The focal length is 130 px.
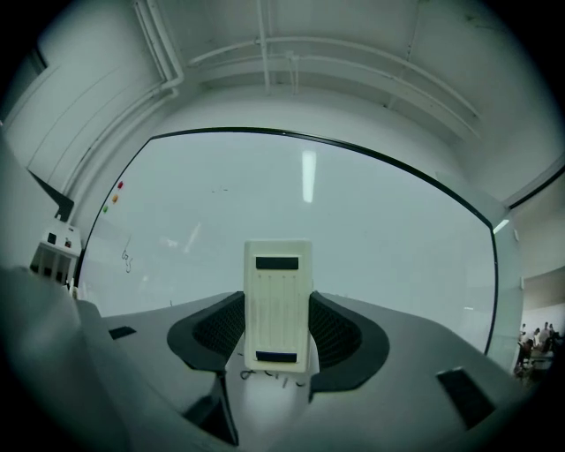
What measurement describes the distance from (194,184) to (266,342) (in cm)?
25.1

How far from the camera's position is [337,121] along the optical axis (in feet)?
1.146

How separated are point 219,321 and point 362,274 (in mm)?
140

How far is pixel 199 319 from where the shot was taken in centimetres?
5.5

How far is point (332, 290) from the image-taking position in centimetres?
12.6

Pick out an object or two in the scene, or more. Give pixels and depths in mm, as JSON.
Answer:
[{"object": "eraser", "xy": [278, 305], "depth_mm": 97}]

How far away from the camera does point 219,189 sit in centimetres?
19.5

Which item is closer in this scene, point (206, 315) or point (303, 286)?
point (206, 315)

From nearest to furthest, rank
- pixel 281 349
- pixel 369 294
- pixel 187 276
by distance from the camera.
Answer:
pixel 281 349 → pixel 369 294 → pixel 187 276

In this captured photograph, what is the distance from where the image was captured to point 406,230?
13.8cm

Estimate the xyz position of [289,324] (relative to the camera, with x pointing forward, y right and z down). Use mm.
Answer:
(94, 6, 80)

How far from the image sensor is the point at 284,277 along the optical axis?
101 millimetres

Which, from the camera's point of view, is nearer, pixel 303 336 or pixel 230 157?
pixel 303 336

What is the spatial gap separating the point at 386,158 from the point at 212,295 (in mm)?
340

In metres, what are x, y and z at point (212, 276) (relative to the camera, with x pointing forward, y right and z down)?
(0.145, -0.084, 0.062)

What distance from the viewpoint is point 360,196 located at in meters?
0.164

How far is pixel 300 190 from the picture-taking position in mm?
177

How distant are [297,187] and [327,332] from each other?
0.163m
